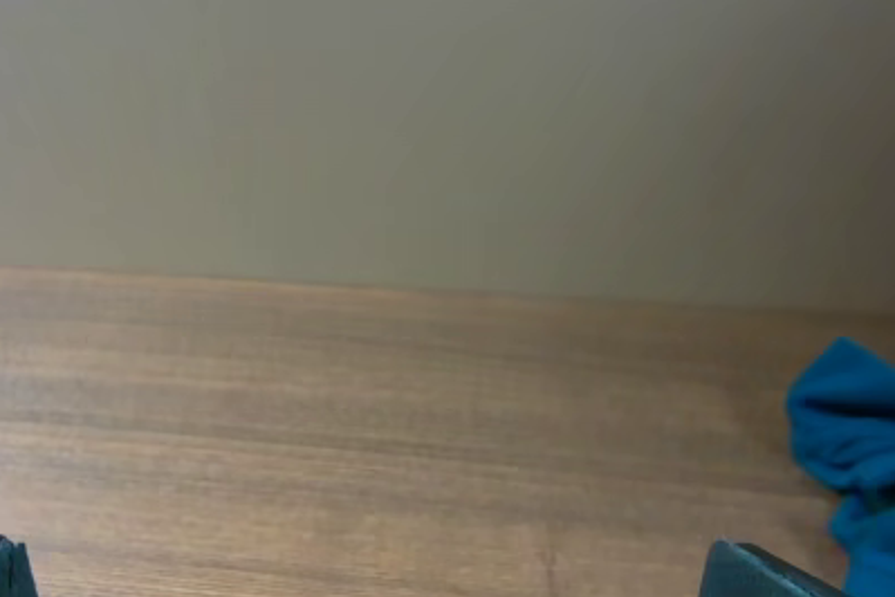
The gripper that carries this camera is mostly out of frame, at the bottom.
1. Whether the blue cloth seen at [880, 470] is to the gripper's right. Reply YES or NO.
YES.
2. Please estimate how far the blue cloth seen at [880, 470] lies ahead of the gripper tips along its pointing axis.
23.5 cm.
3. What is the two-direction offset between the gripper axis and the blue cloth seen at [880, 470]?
Right 26.4 cm / down 16.0 cm.
